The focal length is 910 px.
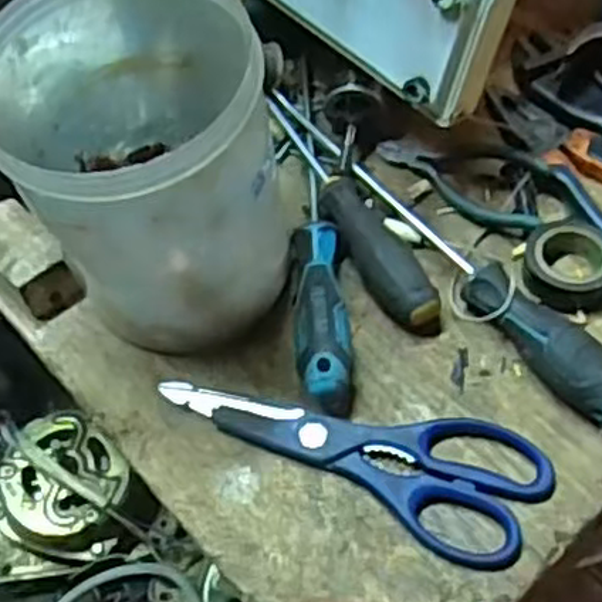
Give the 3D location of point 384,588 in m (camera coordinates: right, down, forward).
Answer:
(0.041, 0.141, 0.459)

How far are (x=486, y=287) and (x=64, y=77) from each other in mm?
260

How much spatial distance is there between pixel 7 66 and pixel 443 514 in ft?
1.04

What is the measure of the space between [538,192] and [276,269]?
0.18 m

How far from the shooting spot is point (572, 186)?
1.810 ft

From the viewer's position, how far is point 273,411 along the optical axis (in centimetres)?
49.8

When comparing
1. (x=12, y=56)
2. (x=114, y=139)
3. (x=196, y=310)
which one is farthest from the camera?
(x=114, y=139)

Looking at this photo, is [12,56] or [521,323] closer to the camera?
[12,56]

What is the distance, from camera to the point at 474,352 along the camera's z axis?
0.52 metres

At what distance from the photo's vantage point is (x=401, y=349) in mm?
527

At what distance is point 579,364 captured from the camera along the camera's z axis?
475 mm

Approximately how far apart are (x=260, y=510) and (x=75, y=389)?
131 mm

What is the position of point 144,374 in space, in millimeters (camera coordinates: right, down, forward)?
(-91, 42, 532)

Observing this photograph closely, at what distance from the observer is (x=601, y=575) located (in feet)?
2.53

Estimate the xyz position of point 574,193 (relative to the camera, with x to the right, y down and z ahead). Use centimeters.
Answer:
(16.5, -6.5, 55.1)

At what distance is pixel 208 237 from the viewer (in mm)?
445

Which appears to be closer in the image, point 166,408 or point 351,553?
point 351,553

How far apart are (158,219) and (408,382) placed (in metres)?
0.18

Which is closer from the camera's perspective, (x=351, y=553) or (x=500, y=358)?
(x=351, y=553)

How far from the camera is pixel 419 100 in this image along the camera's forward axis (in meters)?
0.52

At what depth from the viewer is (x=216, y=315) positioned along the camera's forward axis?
0.50m

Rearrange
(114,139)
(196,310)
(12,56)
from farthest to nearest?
(114,139) > (196,310) > (12,56)

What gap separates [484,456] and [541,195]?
0.18 meters
